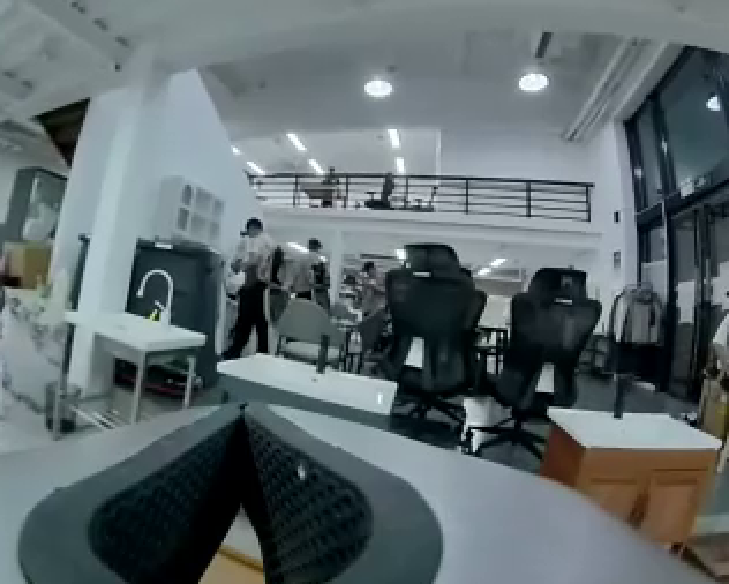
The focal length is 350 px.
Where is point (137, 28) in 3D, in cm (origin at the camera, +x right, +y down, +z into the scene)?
(-148.2, -187.6, 167.1)

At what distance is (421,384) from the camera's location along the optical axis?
1.929 metres

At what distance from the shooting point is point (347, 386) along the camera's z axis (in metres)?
1.464

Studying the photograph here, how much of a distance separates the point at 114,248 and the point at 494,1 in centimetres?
256.3

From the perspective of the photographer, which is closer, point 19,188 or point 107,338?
point 107,338

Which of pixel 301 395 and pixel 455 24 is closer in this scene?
pixel 301 395

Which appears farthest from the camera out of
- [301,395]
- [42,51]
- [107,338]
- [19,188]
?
[19,188]

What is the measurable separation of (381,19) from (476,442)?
2.493 metres

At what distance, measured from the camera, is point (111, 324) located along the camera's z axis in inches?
61.29

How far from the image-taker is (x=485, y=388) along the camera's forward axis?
2.153 metres

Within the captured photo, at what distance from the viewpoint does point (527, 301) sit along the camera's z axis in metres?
1.915

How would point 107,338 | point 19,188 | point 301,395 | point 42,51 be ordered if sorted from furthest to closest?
point 19,188, point 42,51, point 107,338, point 301,395

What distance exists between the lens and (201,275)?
2100 millimetres

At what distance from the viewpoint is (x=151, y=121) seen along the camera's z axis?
1868 millimetres

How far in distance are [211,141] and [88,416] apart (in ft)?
11.354

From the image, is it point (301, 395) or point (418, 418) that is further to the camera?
point (418, 418)

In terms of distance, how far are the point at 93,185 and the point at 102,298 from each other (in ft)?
3.737

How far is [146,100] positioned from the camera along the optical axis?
5.866ft

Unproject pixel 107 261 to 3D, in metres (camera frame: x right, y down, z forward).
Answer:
(-1.546, -0.148, 1.735)

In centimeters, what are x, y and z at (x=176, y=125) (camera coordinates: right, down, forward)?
(-191.3, -177.2, 304.8)

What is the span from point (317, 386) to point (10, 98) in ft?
13.293

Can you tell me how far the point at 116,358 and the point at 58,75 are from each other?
272.5cm

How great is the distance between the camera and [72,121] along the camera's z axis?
2.553 metres
